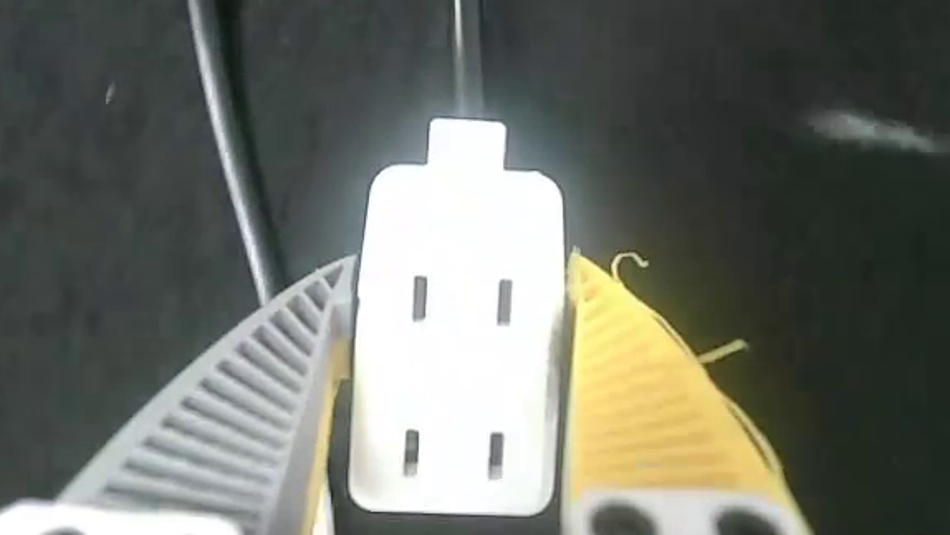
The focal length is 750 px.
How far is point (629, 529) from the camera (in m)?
0.075
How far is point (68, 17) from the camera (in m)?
0.141
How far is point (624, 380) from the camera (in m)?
0.099
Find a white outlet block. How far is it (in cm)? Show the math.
Location: (462, 347)
Endpoints: (357, 312), (562, 322)
Span in the image = sqrt((562 - 357)^2 + (322 - 312)^2) = 205 px
Real span ≈ 3.3 cm
Depth = focal length * real span / span in the image = 750 * 3.3 / 205 = 12.1 cm
